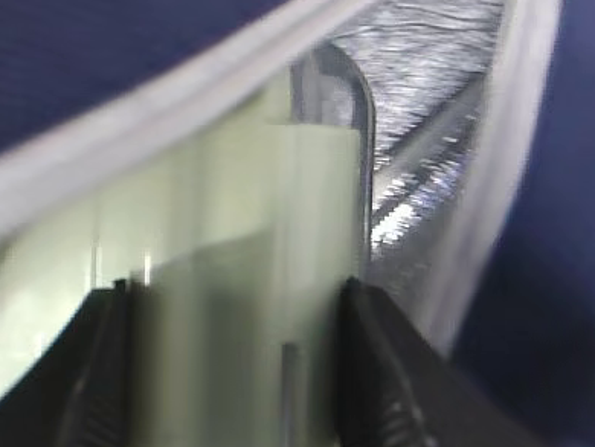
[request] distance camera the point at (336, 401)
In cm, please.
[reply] 11.1 cm
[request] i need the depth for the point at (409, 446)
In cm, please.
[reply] 7.8 cm
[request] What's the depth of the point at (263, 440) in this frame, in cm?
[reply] 10.2 cm
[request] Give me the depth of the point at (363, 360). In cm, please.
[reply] 9.7 cm
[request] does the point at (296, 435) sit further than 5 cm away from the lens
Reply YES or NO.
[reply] YES
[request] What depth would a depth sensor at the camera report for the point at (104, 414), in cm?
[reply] 8.9 cm
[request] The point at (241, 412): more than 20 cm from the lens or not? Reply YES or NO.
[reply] NO
